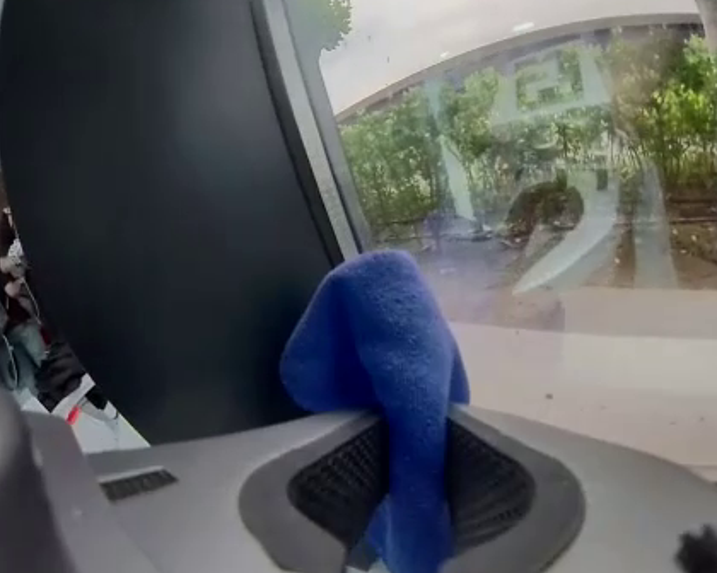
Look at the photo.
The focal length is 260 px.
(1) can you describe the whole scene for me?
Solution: a blue cloth sticks up in the middle of the view, between dark ribbed parts at the bottom. behind it there's a big dark panel on the left and a glass window on the right, with green plants and pale pavement outside. faint reflections show in the glass, and part of a cluttered area is visible at the far left edge.
(2) the spot at (400,445) further than 200 mm from cam
Solution: nope
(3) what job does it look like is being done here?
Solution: probably wiping a window
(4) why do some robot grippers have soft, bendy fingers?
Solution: they can mold around odd shapes and hold delicate things without crushing them.
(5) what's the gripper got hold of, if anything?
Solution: a blue cloth
